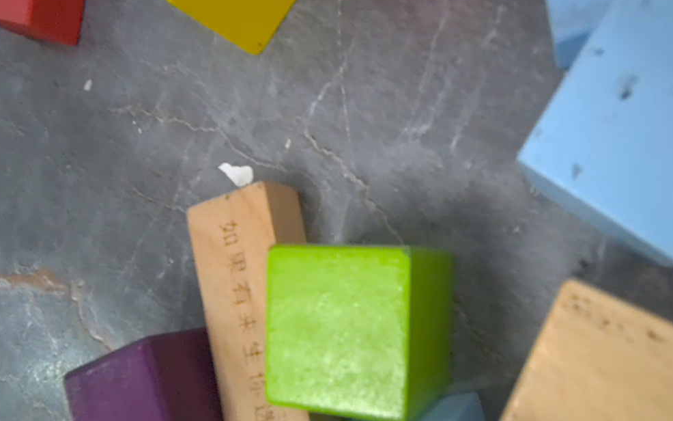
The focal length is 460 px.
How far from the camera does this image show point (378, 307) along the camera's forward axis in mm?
80

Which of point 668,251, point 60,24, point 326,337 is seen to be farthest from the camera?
point 60,24

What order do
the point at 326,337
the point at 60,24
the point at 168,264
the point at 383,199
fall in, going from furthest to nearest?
1. the point at 60,24
2. the point at 168,264
3. the point at 383,199
4. the point at 326,337

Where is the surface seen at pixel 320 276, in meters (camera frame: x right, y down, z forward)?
(-0.002, 0.012, 0.086)

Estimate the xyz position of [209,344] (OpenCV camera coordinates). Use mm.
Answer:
(-31, 32, 121)

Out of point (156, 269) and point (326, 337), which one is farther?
point (156, 269)

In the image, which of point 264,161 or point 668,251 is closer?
point 668,251

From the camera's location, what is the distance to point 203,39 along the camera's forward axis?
147 millimetres

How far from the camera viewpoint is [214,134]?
142mm

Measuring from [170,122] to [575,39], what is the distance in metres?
0.113

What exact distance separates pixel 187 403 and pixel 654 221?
0.102m

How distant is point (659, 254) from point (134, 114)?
0.484ft

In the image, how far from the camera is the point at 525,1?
10.1cm

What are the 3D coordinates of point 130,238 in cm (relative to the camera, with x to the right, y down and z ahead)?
(-6.1, 0.9, 15.5)

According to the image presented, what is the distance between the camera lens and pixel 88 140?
167 mm

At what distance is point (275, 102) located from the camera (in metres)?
0.133

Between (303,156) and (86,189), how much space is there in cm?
8.0

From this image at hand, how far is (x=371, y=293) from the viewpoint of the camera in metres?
0.081

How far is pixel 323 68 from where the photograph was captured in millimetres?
126

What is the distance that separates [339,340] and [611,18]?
66 mm

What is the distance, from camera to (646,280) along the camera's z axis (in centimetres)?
8.2

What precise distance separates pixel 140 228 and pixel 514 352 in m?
0.115

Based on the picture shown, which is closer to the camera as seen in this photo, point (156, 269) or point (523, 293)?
point (523, 293)
